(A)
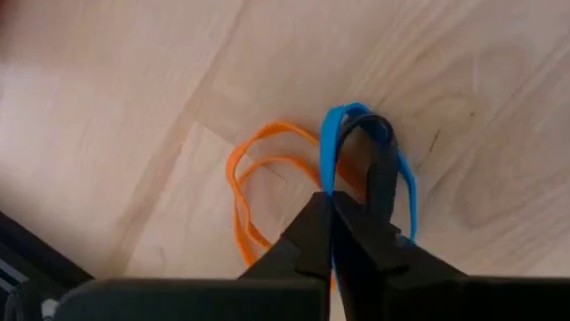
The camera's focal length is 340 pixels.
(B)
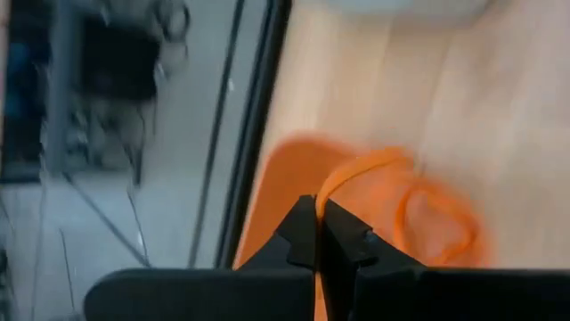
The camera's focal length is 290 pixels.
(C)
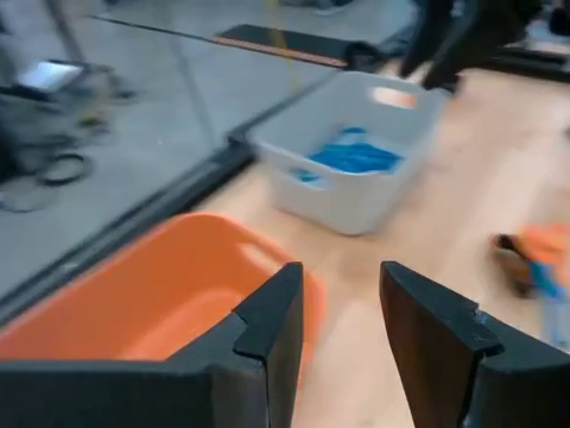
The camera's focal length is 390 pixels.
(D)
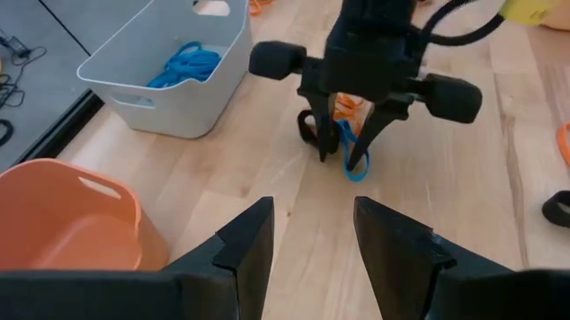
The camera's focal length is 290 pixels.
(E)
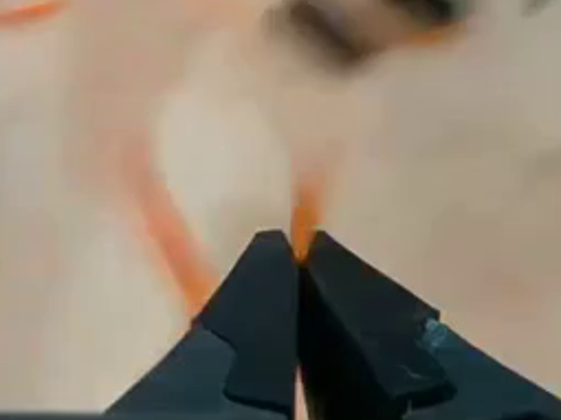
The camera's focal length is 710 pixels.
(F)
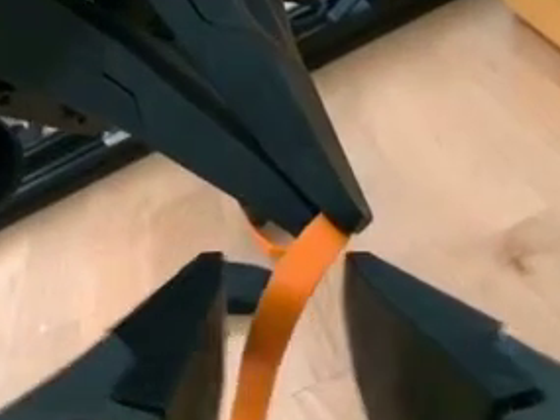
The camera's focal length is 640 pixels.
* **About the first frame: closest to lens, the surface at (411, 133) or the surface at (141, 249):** the surface at (411, 133)
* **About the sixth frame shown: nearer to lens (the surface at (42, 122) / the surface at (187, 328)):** the surface at (187, 328)
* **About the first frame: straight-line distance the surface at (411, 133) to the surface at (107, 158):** 13.8 centimeters
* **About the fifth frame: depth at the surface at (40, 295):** 28.2 centimeters
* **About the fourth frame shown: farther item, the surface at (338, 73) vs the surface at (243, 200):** the surface at (243, 200)
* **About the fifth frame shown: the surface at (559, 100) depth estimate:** 40.1 centimeters
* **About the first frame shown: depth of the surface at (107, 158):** 16.4 centimeters
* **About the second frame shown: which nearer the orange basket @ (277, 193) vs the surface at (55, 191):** the orange basket @ (277, 193)
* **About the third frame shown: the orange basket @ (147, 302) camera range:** 30.5 centimeters
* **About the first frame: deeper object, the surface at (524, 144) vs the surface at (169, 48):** the surface at (169, 48)
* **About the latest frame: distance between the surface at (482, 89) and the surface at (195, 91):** 27.4 centimeters
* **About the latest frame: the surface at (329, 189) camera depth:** 10.5 centimeters
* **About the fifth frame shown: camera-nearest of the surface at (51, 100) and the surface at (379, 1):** the surface at (51, 100)
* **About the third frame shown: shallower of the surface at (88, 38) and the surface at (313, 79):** the surface at (313, 79)
